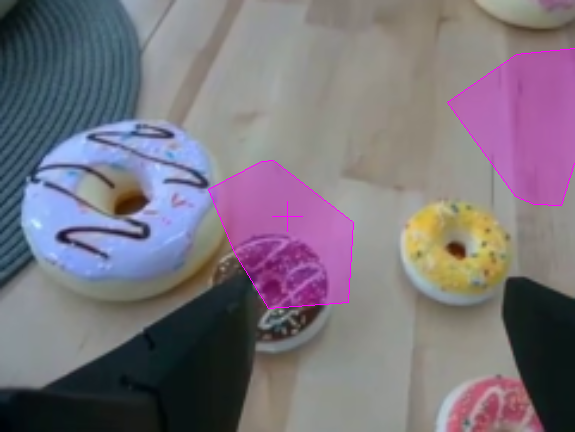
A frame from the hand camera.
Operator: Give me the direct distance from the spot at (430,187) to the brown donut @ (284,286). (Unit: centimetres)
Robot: About 9.8 centimeters.
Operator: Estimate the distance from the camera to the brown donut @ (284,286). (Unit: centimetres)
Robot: 19.1 centimeters, roughly.
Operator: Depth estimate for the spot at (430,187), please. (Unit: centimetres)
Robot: 23.9 centimeters, roughly.
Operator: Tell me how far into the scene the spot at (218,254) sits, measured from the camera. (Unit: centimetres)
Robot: That's 21.9 centimeters.
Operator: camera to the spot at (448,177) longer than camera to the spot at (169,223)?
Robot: Yes.
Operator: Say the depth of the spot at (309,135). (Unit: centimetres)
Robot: 26.0 centimeters, roughly.
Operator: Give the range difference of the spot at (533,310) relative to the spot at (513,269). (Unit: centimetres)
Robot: Roughly -12.3 centimeters.
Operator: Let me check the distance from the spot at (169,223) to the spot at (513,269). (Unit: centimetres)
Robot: Best guess: 15.1 centimeters.
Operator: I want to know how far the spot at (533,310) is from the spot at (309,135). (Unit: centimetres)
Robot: About 18.5 centimeters.
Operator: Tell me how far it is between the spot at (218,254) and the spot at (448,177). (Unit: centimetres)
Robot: Just about 12.2 centimeters.
